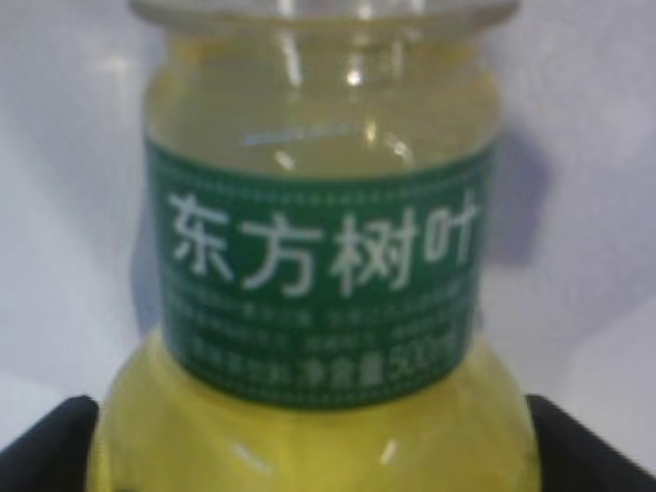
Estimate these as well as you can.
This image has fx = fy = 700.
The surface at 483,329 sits 13.4 cm from the camera.
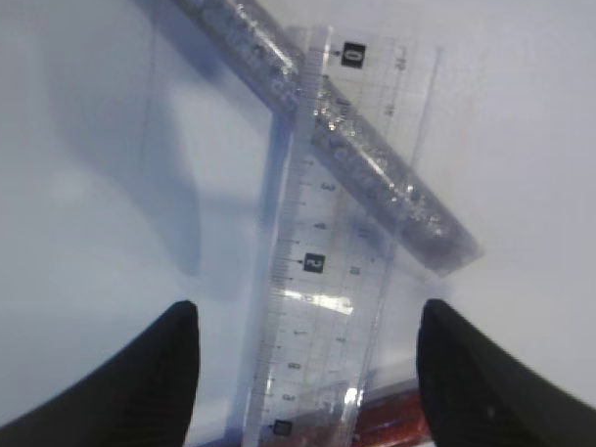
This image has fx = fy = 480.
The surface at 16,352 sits 14.6 cm from the camera.
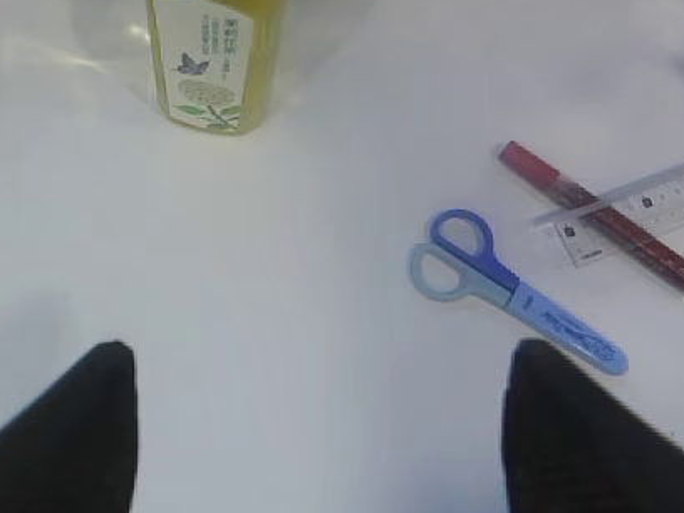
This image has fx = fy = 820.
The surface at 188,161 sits 44.4 cm from the camera.
